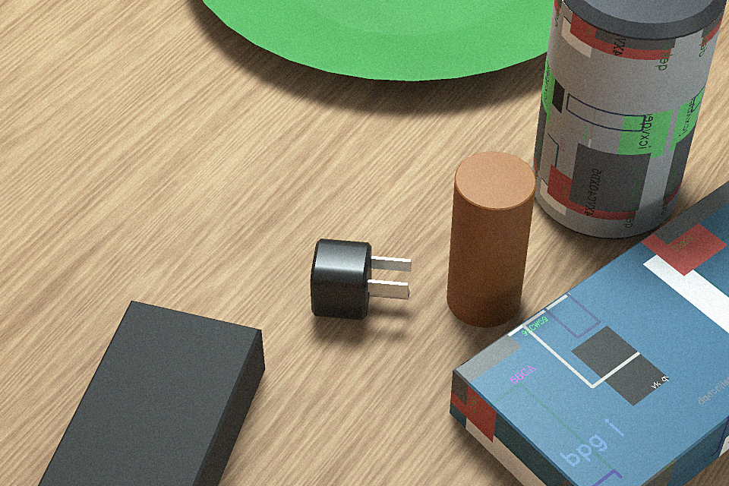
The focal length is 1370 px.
How far does the camera sit from the charger near <351, 279>, in cm?
55.2 cm
Using depth, how far is the charger near <351, 279> from the cylinder near <489, 238>, in cm?
6.1 cm
Along the viewing direction, how far away is the surface at <353, 474>, in cm?
52.4 cm
Please verify whether the lens is less than 100 cm from the cylinder near <489, 238>. (yes/no)
yes
What's the length of the vector from the surface at <573, 369> to the surface at <353, 474>, in cm?
9.3 cm
distance from camera to the surface at <666, 465>, in cm?
49.1 cm
Depth reading at the surface at <650, 335>, in cm?
53.0 cm
